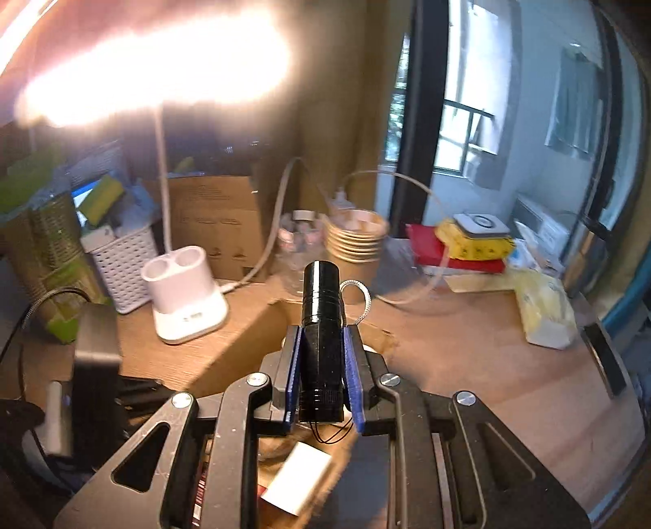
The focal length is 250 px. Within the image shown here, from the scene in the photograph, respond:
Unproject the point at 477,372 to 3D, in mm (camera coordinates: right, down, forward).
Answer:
(192, 130, 245)

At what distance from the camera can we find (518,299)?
0.321 m

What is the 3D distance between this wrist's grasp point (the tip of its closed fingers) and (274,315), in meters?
0.136

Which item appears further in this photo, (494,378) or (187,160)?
(187,160)

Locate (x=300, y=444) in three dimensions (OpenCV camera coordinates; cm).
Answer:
(-1.5, 13.3, 15.3)

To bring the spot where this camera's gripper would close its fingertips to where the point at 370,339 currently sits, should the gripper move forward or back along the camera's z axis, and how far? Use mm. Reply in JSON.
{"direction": "forward", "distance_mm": 102}

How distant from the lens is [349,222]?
0.321 meters

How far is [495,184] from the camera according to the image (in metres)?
1.763

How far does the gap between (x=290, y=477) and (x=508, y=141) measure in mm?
2446

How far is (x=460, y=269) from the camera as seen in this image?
0.373m

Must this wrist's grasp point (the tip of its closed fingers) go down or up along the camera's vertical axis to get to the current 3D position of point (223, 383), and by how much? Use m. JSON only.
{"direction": "down", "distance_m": 0.071}

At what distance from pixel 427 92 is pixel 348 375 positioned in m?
0.521

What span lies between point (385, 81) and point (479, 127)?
2.175 metres

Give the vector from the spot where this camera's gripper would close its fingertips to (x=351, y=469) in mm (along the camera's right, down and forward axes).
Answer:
(27, 147, 42)

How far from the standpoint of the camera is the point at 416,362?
266mm

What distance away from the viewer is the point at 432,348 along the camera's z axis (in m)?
0.281

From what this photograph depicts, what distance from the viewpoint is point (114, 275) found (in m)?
0.255

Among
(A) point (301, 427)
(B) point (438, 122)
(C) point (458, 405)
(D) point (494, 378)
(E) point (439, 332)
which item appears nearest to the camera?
(C) point (458, 405)

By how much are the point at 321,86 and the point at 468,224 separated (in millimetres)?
315

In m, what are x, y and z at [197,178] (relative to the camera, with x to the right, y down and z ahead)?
(-0.142, -0.101, 0.251)

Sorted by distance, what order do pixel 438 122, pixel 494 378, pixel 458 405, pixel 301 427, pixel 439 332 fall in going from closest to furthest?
pixel 458 405
pixel 301 427
pixel 494 378
pixel 439 332
pixel 438 122

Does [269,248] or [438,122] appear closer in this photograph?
[269,248]

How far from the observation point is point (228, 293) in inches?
13.77

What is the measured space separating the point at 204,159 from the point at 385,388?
0.375 metres

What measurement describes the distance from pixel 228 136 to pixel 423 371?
1.356 ft

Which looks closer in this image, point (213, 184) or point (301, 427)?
point (301, 427)

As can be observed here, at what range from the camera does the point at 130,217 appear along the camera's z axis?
0.868ft
